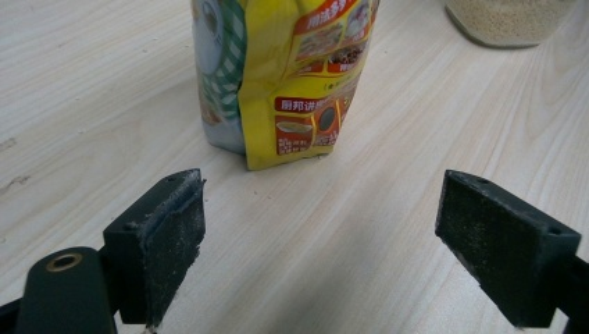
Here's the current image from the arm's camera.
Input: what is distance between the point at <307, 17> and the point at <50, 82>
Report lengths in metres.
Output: 0.177 m
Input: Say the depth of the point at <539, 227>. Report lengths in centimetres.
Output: 6.3 cm
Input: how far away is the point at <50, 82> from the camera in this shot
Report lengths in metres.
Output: 0.180 m
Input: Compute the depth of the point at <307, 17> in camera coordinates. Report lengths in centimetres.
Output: 8.9 cm
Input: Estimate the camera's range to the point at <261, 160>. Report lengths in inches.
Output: 5.8 in
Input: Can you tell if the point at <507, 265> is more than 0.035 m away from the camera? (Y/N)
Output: Y
